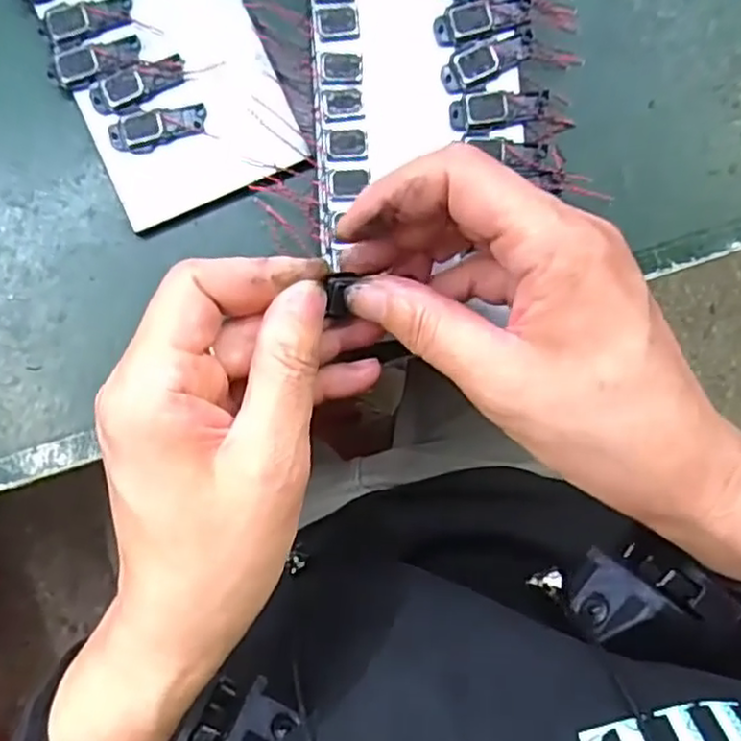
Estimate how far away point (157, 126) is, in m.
0.288
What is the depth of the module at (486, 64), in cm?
28.1
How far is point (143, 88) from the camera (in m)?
0.288
